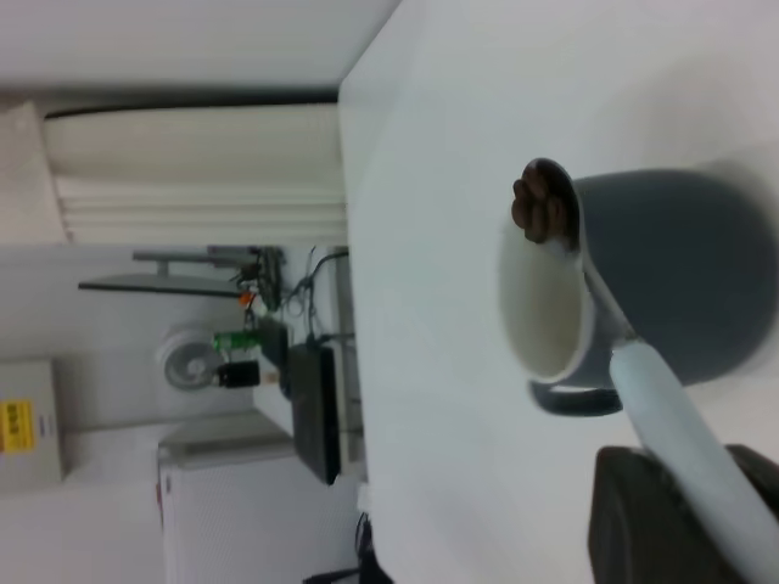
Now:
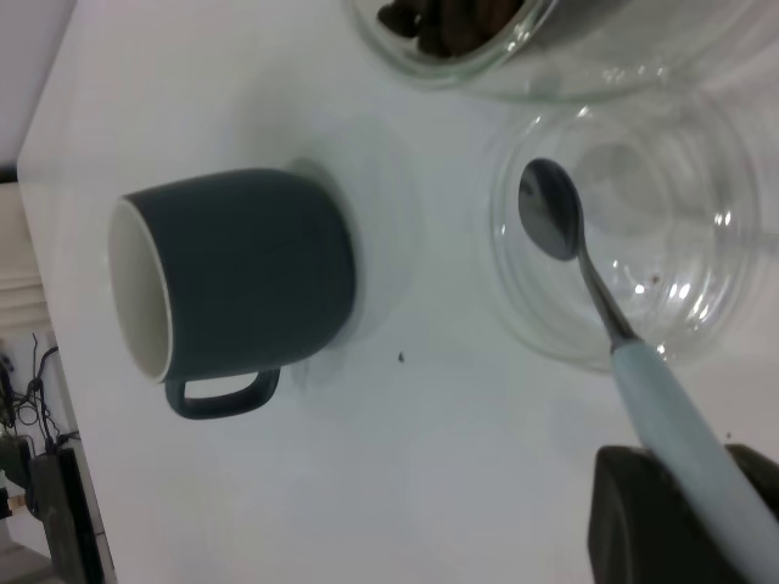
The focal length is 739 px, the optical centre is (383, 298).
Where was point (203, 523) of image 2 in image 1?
[484, 479]
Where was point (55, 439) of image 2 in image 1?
[317, 336]
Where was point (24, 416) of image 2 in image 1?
[292, 308]
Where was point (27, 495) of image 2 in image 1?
[281, 376]
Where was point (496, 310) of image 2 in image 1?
out of view
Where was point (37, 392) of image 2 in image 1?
[307, 290]
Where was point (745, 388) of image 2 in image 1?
out of view
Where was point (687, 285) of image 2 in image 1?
out of view
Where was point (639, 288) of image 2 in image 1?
out of view
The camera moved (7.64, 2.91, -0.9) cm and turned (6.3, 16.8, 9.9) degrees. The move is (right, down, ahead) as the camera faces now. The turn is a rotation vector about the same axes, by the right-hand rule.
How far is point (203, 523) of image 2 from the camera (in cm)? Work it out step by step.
In image 1: (484, 479)
Lens distortion: small
With the camera's turn undone = (484, 479) rotated by (-6.3, -16.8, -9.9) degrees = (304, 565)
Shift in x = 304 - 203 = 101 px
Pixels from centre = 304 - 383 = -79 px
Depth = (focal length × move right - pixels from centre × move ahead) / shift = (739 × 7.64 - (-79) × (-0.9)) / 101 = (5645.96 - 71.1) / 101 = 5574.86 / 101 = 55.2 cm
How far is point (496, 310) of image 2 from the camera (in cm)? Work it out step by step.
In image 1: out of view, so can't triangulate
Depth by eye ≈ 26.6 cm
